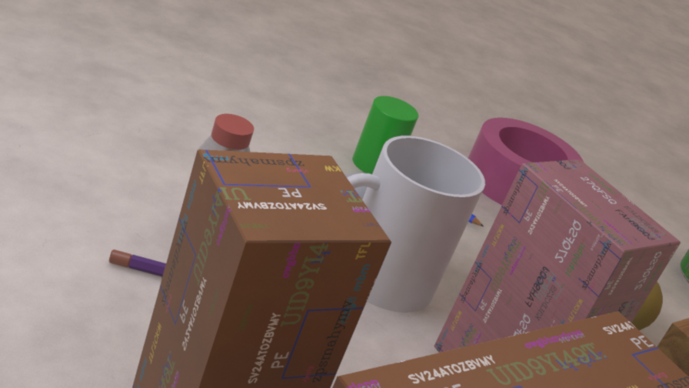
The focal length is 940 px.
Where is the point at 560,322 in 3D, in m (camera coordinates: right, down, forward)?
(0.141, 0.084, 0.615)

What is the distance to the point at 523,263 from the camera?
637 millimetres

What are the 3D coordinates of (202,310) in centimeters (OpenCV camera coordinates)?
(-6.8, 5.6, 45.0)

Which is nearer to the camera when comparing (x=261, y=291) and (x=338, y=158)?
(x=261, y=291)

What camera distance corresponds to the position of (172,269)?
0.49 m

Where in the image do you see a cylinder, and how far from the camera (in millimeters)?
(381, 128), 883 millimeters

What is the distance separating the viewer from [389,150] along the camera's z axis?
0.73 metres

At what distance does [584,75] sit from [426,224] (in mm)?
749

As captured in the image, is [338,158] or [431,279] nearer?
[431,279]

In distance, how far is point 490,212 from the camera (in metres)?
0.92

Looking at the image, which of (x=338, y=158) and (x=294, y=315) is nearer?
(x=294, y=315)

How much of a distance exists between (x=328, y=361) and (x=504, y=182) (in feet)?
1.61

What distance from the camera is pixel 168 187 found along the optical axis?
78.2cm

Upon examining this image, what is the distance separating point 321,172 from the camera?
1.570 feet

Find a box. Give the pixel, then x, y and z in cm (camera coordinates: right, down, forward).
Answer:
[557, 257], at (13.9, 4.1, 61.2)

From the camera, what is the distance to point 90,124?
825mm

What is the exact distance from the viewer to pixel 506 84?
4.032 ft

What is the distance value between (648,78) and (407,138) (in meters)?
0.82

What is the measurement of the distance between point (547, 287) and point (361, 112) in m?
0.44

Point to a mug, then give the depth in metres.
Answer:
(418, 216), 0.691 metres
